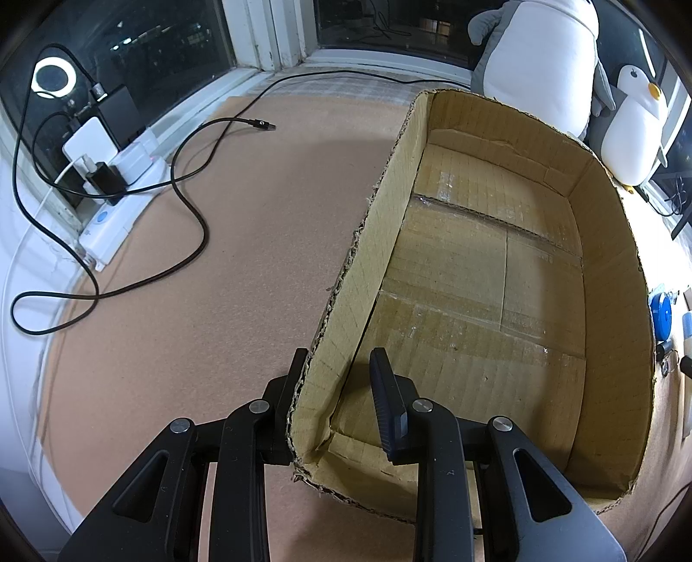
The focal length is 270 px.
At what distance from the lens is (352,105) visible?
259 mm

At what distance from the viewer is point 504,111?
15.4cm

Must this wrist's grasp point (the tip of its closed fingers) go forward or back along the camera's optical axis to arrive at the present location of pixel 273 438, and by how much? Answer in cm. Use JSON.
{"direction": "back", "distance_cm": 6.3}

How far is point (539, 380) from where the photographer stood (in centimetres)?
11.7

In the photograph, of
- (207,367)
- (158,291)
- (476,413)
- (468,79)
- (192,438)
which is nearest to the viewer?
(192,438)

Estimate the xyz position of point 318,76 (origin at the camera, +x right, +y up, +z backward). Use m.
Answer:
(-0.034, 0.332, -0.323)

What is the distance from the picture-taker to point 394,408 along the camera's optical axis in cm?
7.7

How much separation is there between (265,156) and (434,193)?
0.505ft

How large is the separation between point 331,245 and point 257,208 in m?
0.069

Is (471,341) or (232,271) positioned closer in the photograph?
(471,341)

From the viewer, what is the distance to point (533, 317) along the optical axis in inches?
5.29

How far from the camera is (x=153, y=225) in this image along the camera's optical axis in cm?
19.3

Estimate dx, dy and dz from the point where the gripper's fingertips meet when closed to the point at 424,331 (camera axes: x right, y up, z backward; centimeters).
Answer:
(4.5, 1.1, -0.5)

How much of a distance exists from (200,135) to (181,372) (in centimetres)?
27.8

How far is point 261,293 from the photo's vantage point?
0.516ft

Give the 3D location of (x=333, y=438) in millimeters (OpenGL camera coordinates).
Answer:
(-3, -71, -110)

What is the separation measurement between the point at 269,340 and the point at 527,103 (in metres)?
0.367

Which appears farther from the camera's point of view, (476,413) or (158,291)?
(158,291)

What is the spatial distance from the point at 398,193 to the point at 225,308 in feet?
0.405

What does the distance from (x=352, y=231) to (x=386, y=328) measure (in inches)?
2.79

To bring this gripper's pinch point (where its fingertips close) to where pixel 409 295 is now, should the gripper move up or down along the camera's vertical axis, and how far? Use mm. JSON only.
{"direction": "up", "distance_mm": 30}

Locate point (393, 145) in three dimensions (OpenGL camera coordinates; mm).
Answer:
(49, 131, -217)

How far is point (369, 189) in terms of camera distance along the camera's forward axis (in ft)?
0.626

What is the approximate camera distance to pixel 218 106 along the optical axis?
28.7 cm

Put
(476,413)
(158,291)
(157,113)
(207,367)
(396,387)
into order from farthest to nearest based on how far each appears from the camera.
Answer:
(157,113) > (158,291) > (207,367) > (476,413) > (396,387)

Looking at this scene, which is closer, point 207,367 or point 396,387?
point 396,387

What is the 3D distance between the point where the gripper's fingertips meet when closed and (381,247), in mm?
58
